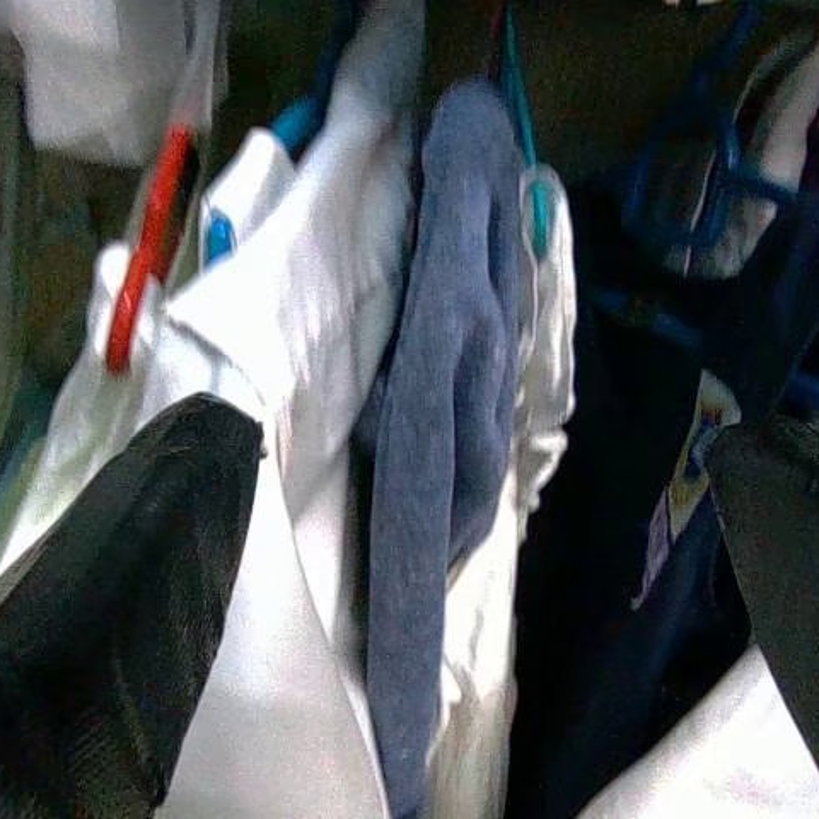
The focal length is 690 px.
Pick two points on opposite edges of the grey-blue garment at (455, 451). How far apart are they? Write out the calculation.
Real size ≈ 4.2 cm
Endpoints: (378, 439), (509, 460)
Size in the image = √((509 - 378)² + (460 - 439)²) = 133 px
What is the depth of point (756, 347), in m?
0.27
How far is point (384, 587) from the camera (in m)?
0.23
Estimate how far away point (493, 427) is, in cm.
20.8
